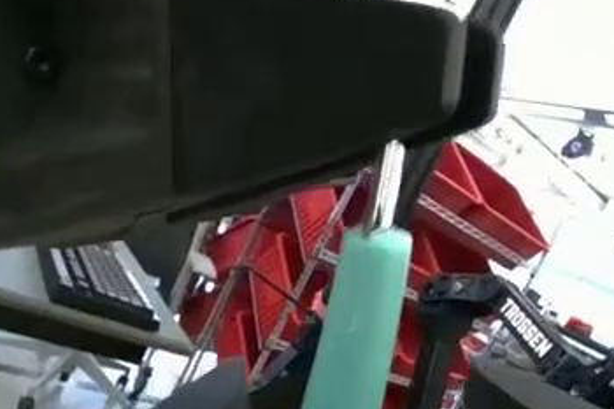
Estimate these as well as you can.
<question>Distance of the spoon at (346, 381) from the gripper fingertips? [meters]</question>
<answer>Distance is 0.030 meters.</answer>
